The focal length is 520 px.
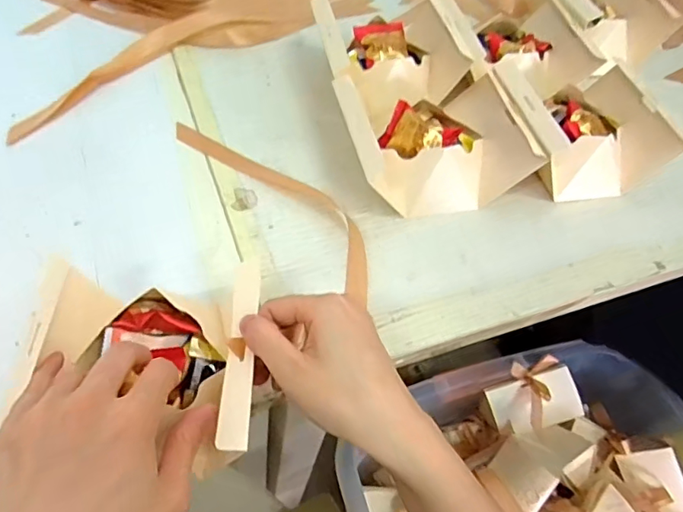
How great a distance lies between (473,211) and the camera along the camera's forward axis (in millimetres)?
488

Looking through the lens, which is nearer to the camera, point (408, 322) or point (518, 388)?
point (408, 322)

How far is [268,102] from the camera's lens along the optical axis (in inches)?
21.29

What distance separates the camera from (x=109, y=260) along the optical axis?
419 mm

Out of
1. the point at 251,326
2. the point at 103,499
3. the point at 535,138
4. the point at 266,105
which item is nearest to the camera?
the point at 103,499

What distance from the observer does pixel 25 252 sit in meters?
0.410

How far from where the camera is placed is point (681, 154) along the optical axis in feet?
1.611

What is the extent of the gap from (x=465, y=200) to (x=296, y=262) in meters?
0.170

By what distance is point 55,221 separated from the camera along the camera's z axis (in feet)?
1.423

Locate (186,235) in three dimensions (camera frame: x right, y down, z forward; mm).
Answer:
(-134, -18, 444)

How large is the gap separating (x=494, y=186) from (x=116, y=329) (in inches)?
13.40

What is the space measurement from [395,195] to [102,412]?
312mm

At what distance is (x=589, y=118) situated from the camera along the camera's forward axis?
0.504 metres

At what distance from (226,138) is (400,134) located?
171 mm

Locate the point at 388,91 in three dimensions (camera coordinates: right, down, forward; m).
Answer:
(0.046, -0.164, 0.521)

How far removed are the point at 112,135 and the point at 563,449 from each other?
691mm

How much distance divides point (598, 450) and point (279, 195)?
60.7 centimetres

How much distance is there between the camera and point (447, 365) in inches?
46.35

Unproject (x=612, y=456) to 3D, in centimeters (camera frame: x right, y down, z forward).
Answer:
(37.4, 27.9, 76.2)

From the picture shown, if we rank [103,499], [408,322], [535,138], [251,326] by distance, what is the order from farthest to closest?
[535,138]
[408,322]
[251,326]
[103,499]

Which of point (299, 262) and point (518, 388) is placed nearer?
point (299, 262)

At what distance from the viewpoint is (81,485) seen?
8.96 inches

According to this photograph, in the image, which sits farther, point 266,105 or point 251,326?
point 266,105
